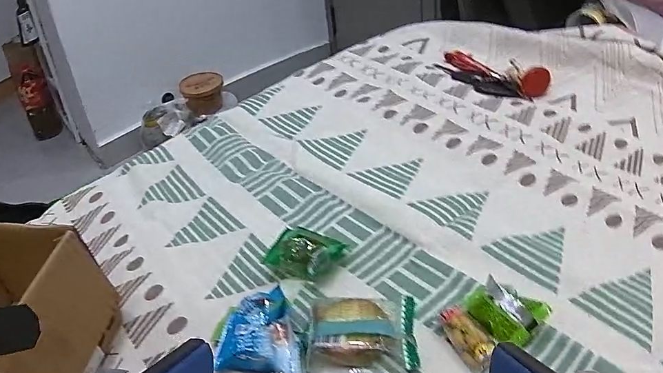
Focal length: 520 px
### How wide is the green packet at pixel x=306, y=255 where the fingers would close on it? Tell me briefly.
2.0 in wide.

